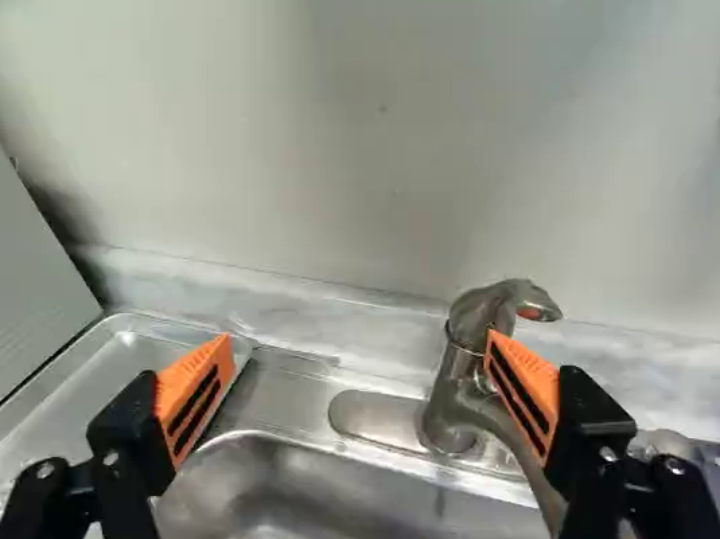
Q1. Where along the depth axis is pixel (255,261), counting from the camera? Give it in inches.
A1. Roughly 16.6 in.

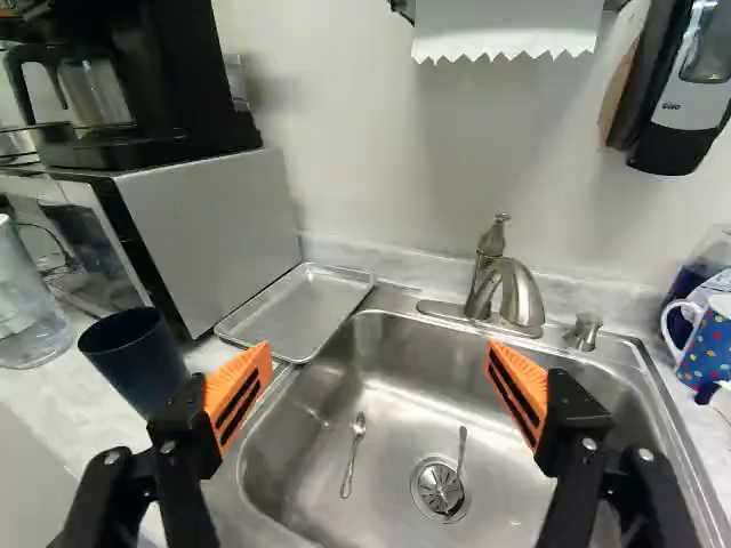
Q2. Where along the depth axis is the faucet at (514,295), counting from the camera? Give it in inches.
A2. Roughly 13.4 in.

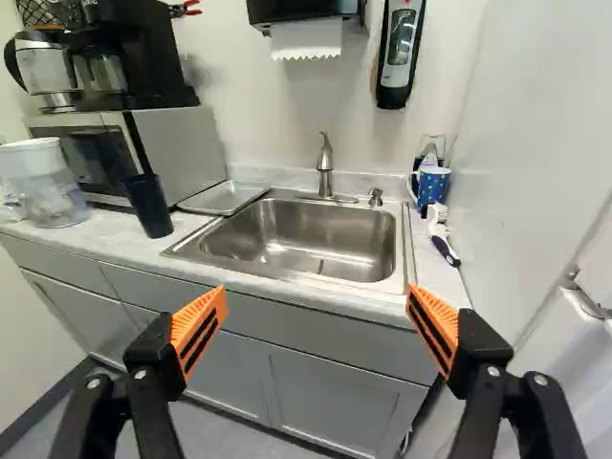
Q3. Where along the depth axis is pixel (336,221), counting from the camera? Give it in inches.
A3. Roughly 34.5 in.

